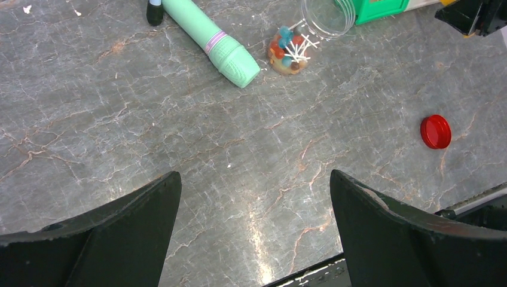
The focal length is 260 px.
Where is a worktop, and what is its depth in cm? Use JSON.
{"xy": [239, 150], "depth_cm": 34.6}
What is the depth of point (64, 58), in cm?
29.1
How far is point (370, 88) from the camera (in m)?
0.443
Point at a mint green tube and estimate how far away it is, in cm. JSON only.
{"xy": [210, 39], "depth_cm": 31.8}
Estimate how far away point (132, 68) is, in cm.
31.5
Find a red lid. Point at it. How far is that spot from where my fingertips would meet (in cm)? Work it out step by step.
Where the fingertips would meet: at (254, 176), depth ≈ 14.9 cm
Red lid: at (435, 132), depth ≈ 47.2 cm
Ahead = object depth - fingertip depth = 47.2 - 14.9 = 32.3 cm
Right of the fingertips ≈ 33.0 cm
Down from the fingertips ≈ -4.0 cm
Total distance = sqrt(ahead^2 + right^2 + down^2) = sqrt(32.3^2 + 33.0^2 + (-4.0)^2) = 46.3 cm
